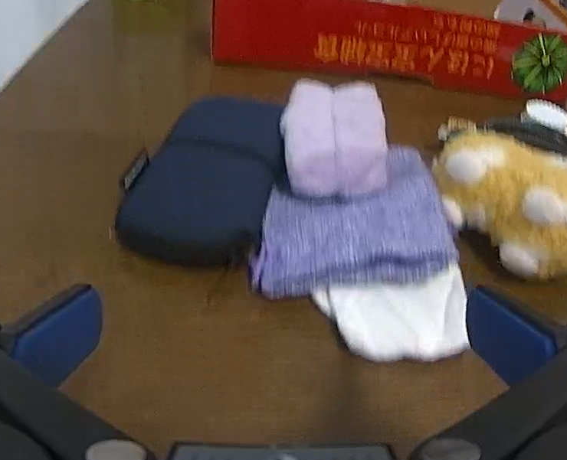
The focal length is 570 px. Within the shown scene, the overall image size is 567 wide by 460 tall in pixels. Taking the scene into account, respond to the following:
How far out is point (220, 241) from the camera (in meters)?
0.260

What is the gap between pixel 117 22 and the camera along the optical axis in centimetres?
52.8

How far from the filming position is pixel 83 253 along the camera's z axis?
275mm

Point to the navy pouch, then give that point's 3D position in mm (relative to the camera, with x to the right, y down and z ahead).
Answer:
(198,183), at (-42, -23, 281)

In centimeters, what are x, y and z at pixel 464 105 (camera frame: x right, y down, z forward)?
(14.8, -9.9, 44.2)

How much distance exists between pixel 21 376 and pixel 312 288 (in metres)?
0.186

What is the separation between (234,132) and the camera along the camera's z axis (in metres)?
0.319

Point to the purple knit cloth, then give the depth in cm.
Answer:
(351, 229), 27.7 cm

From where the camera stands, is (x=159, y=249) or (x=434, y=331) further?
(x=159, y=249)

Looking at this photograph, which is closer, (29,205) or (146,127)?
(29,205)

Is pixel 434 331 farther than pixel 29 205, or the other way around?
pixel 29 205

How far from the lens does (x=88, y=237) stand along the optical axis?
0.284 m

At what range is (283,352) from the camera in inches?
9.46

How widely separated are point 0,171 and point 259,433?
22.9 centimetres

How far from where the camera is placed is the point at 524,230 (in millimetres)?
264

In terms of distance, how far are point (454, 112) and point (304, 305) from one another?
246 millimetres

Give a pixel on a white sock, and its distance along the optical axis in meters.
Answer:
[404,313], 0.250 meters

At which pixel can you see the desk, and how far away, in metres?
[21,175], 0.320 metres

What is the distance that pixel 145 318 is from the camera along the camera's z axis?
0.249 meters

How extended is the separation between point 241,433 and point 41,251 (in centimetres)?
14.0

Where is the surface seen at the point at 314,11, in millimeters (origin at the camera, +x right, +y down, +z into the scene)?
(25, -171, 426)
